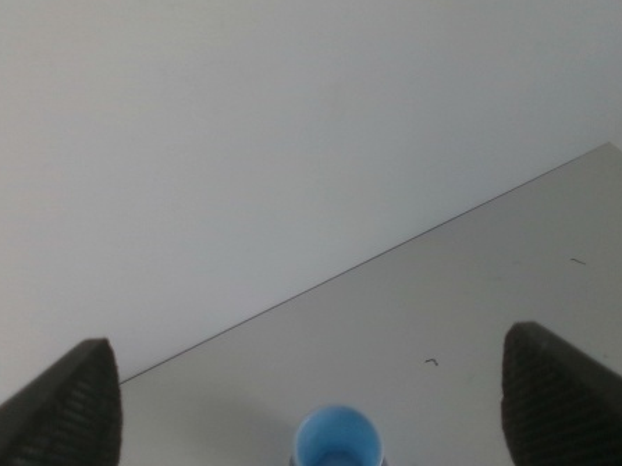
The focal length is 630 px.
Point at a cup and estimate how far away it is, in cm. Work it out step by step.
Location: (338, 438)
Endpoints: (295, 435), (377, 435)
Apparent span = 377 − 295 = 82 px
Actual span ≈ 6.6 cm
Depth = focal length × actual span / apparent span = 630 × 6.6 / 82 = 50.7 cm
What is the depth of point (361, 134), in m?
0.552
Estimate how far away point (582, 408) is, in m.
0.089
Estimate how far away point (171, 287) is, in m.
0.565
